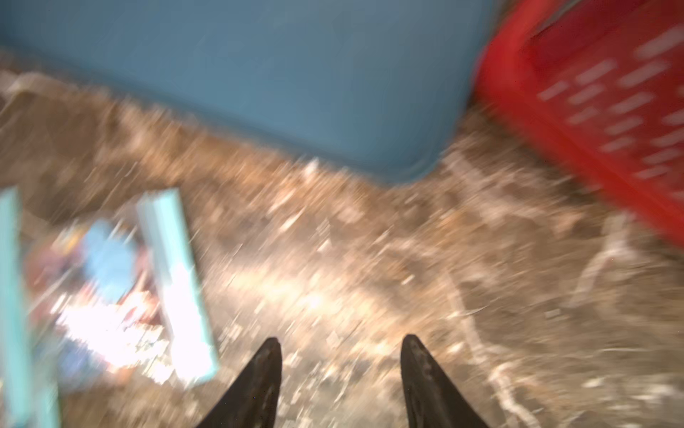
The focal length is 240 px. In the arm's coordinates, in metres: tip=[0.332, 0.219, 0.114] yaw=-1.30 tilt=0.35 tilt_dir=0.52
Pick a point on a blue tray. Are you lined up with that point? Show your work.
Blue tray: at (345, 79)
Spot straight below the gripper: (353, 262)
Gap right in the image: about -0.007 m
Gap up in the image: about 0.131 m
Image right, in the arm's axes = (cos(yaw), sin(yaw)) = (cos(-1.30), sin(-1.30)) = (0.267, -0.964)
Image up, in the arm's axes = (-sin(yaw), cos(yaw)) = (0.964, 0.267)
Move = gap right * image right + gap up * image up = -0.007 * (0.267, -0.964) + 0.131 * (0.964, 0.267) = (0.124, 0.042) m
New position = tip + move = (0.332, 0.219) + (0.124, 0.042) = (0.456, 0.261) m
Distance to move = sqrt(0.124^2 + 0.042^2) = 0.131 m
Lined up (within 0.02 m)? 0.131 >= 0.02, so no
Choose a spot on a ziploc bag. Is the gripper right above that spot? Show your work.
Ziploc bag: at (117, 318)
Spot straight below the gripper: (353, 262)
Gap right in the image: about -0.198 m
Gap up in the image: about -0.047 m
Image right, in the arm's axes = (cos(yaw), sin(yaw)) = (cos(-1.30), sin(-1.30)) = (0.267, -0.964)
Image up, in the arm's axes = (-sin(yaw), cos(yaw)) = (0.964, 0.267)
Move = gap right * image right + gap up * image up = -0.198 * (0.267, -0.964) + (-0.047) * (0.964, 0.267) = (-0.098, 0.178) m
New position = tip + move = (0.332, 0.219) + (-0.098, 0.178) = (0.234, 0.397) m
Distance to move = sqrt((-0.098)^2 + 0.178^2) = 0.203 m
Lined up (within 0.02 m)? 0.203 >= 0.02, so no
